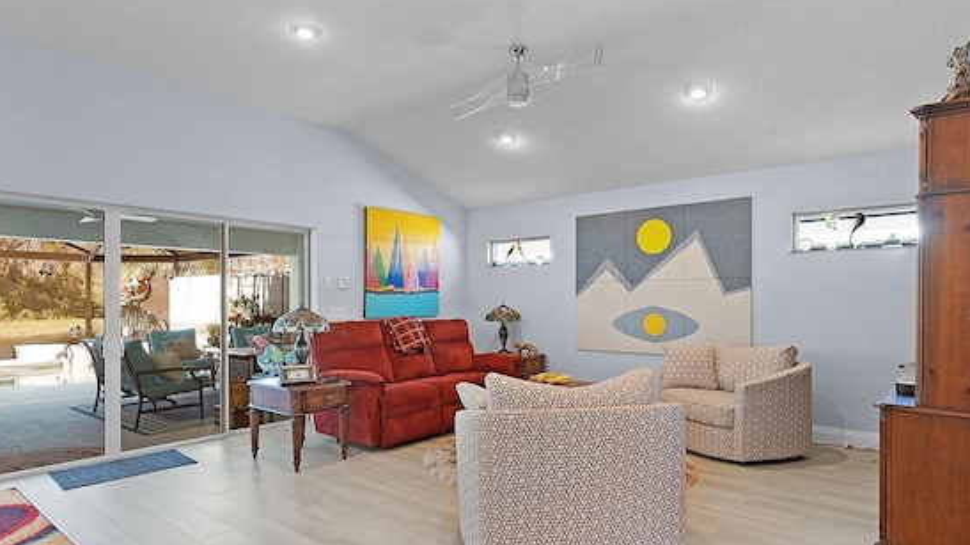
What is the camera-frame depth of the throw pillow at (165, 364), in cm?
505.5
